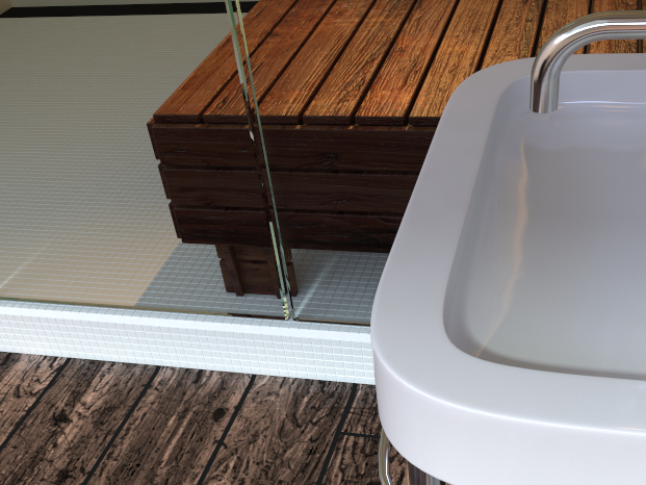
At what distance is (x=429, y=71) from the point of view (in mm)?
1403

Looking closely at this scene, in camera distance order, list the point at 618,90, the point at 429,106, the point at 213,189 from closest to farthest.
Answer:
the point at 618,90 → the point at 429,106 → the point at 213,189

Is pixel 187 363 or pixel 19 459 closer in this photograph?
pixel 19 459

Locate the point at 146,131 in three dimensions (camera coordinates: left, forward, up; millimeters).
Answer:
(301, 1593, 187)

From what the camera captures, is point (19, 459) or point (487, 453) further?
point (19, 459)

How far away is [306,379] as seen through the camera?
6.03 ft

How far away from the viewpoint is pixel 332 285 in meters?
1.70

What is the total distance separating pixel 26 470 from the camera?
169 cm

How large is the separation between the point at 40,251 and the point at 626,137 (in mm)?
1213

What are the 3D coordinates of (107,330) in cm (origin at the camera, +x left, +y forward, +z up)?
(44, 189, -18)

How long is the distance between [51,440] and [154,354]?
0.27 metres

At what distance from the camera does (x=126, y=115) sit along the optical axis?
5.19 feet

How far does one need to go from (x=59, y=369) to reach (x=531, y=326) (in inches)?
55.5

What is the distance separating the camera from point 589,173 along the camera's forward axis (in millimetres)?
971

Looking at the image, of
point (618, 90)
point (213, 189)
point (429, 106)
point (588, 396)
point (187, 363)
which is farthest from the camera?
point (187, 363)

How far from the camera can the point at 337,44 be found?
141 cm

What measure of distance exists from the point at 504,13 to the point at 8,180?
96cm

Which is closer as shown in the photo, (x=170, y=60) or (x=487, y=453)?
(x=487, y=453)

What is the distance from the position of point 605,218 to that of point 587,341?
0.67ft

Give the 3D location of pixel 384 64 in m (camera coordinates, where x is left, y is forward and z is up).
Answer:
(-0.09, 1.41, 0.26)

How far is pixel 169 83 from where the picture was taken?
153 cm

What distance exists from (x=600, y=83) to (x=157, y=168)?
838mm

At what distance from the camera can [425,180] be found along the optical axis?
2.82 ft
